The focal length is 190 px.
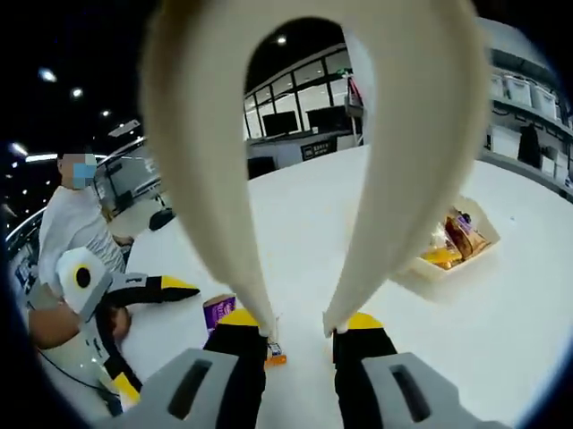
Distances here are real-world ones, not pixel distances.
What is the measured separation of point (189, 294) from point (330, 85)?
3.857m

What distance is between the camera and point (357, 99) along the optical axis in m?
1.994

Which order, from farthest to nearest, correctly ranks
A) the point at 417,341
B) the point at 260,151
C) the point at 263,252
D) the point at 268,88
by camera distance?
the point at 268,88
the point at 260,151
the point at 263,252
the point at 417,341

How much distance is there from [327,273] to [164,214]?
0.482 m

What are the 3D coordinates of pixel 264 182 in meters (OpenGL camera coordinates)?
(-0.096, 0.121, -0.558)

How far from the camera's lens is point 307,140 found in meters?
1.994

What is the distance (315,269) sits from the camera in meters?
0.211

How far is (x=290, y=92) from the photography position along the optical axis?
3.609 meters

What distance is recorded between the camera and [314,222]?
0.303 meters

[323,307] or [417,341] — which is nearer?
[417,341]

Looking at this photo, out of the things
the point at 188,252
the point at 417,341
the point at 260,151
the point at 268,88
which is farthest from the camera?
the point at 268,88

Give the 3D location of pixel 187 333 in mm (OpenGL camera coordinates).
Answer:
(-113, -116, -148)

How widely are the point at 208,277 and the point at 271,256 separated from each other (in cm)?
9.2

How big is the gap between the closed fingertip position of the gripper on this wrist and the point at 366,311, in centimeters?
6.2

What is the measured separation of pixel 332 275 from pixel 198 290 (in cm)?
15.8

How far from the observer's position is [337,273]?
0.199 metres

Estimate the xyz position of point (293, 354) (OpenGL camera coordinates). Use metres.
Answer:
(-0.003, -0.106, -0.126)

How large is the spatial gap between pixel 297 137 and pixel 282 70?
279.5 centimetres

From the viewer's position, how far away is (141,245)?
1.159ft

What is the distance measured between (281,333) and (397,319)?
10.3 cm

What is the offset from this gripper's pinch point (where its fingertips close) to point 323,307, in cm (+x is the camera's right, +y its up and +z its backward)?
(1.4, -2.4, -3.7)

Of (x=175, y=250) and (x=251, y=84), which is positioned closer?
(x=175, y=250)

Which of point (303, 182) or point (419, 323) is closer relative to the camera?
point (419, 323)

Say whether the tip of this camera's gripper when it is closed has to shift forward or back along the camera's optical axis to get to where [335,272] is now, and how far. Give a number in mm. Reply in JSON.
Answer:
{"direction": "forward", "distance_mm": 74}

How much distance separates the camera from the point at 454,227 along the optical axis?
14.6cm

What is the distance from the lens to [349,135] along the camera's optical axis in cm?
224.2

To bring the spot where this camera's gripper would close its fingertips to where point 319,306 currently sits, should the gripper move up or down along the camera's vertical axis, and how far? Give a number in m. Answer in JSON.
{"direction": "down", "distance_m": 0.024}
